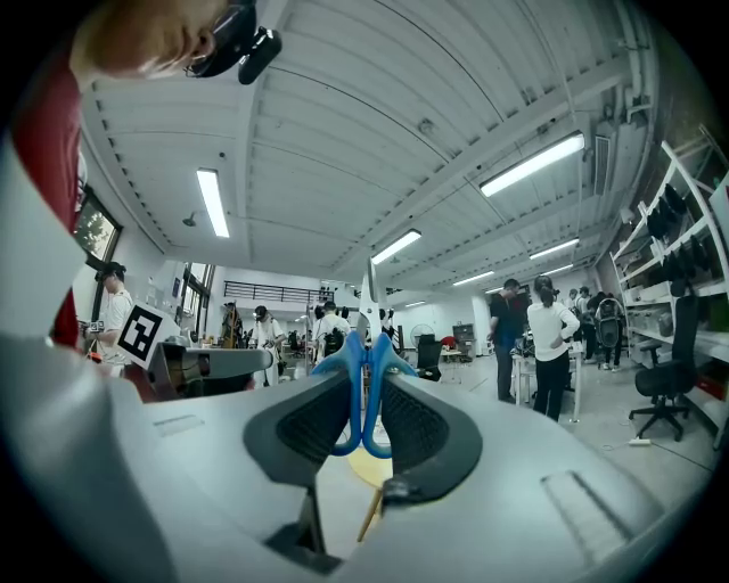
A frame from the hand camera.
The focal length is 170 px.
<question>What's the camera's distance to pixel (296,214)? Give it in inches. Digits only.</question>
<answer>85.9</answer>
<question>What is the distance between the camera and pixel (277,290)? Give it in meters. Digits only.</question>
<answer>6.393</answer>
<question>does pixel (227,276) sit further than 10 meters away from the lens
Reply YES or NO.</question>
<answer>NO</answer>
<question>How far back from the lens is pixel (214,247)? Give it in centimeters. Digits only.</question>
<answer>260.9</answer>
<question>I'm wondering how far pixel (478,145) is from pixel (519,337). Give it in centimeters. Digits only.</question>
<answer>217.9</answer>
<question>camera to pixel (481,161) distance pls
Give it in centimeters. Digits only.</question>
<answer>120.7</answer>
